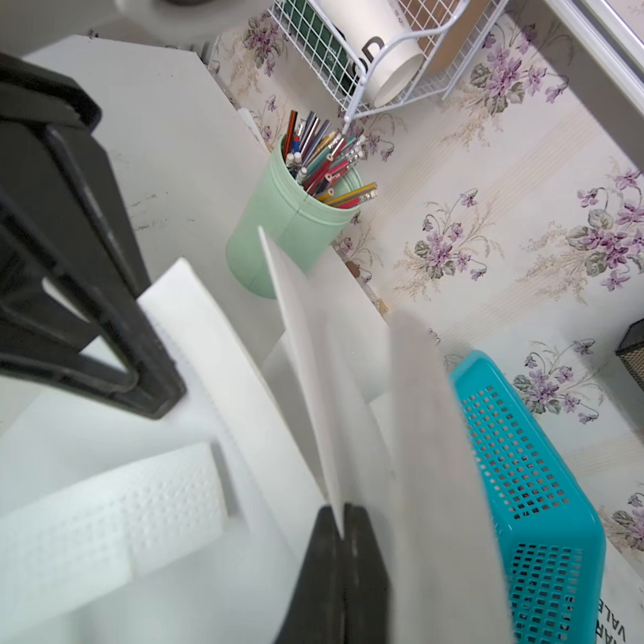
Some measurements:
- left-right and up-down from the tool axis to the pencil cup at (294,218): Left: 4.4 cm; up: 1.2 cm
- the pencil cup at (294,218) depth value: 36.1 cm
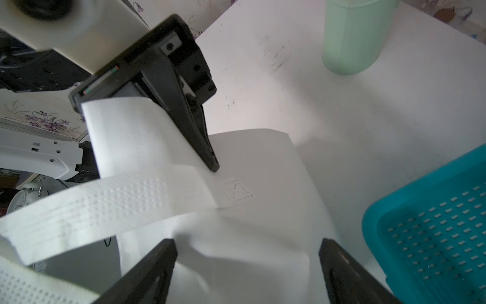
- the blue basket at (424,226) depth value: 24.8 cm
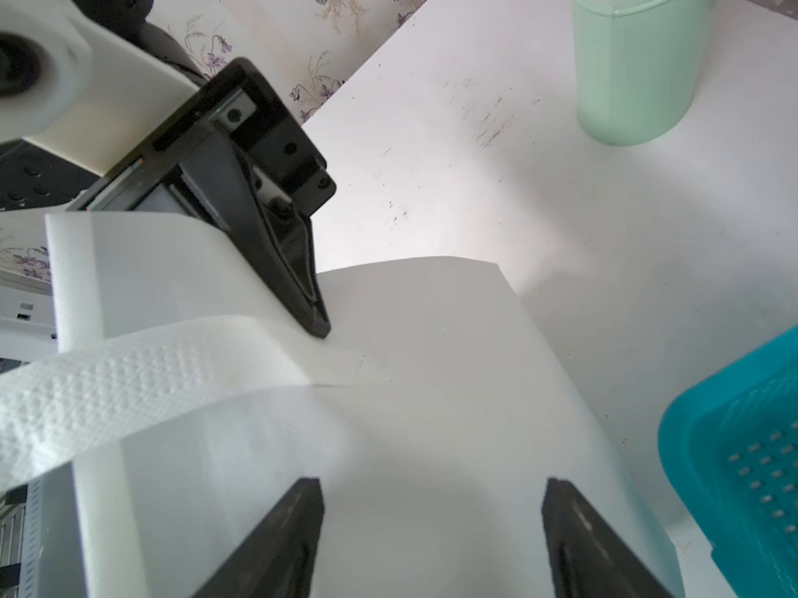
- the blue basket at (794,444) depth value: 24.7 cm
